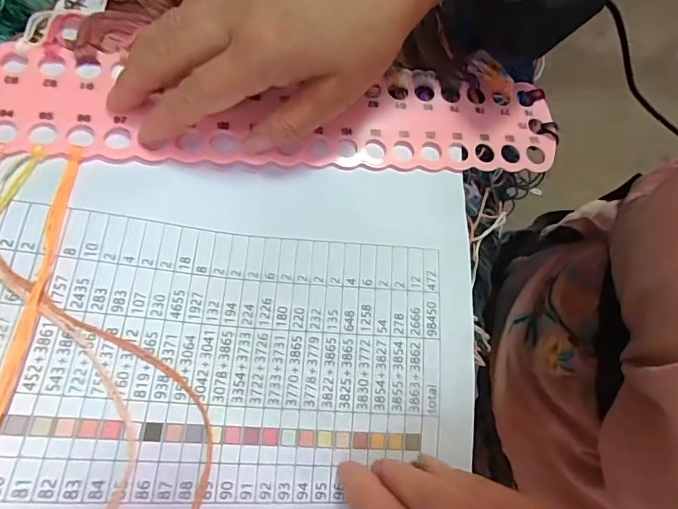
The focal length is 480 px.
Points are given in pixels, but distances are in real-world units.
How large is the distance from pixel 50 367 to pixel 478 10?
271mm

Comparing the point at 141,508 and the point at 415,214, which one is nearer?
the point at 141,508

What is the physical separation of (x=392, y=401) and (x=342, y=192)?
10.4cm

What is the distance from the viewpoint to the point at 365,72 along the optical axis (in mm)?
212

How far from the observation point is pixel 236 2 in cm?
21.4

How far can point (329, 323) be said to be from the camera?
0.735 ft

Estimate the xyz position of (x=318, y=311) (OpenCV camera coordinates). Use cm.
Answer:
(-0.9, 2.6, 22.5)

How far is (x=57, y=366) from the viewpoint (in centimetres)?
19.4

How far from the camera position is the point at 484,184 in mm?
276

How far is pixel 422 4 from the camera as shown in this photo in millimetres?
211

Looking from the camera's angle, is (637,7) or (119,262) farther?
(637,7)

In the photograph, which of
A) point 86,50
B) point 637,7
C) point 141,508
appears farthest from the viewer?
point 637,7

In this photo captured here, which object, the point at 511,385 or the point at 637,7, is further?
the point at 637,7

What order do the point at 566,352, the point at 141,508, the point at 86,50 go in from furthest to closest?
the point at 566,352 → the point at 86,50 → the point at 141,508

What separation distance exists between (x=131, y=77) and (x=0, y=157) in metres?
0.067

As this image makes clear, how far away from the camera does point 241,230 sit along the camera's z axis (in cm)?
23.4

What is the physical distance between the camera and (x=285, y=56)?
199 mm

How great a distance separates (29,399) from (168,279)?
67 millimetres

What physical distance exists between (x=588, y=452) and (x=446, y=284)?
17.6 centimetres

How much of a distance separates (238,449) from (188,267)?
0.082 m

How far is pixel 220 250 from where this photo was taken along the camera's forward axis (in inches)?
9.05

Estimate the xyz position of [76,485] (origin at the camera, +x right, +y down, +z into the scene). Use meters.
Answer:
(-0.093, 0.082, 0.178)

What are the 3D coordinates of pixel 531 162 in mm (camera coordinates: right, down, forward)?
(109, -52, 266)
